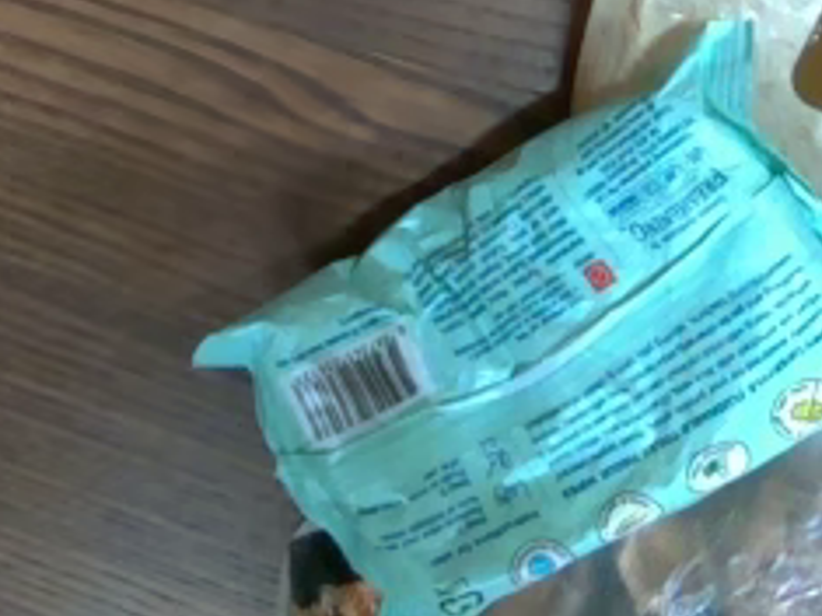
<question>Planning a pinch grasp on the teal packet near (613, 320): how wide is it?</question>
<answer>Approx. 74mm.</answer>
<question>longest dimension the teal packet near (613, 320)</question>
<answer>Approx. 114mm.</answer>
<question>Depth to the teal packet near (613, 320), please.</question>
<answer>Approx. 214mm.</answer>
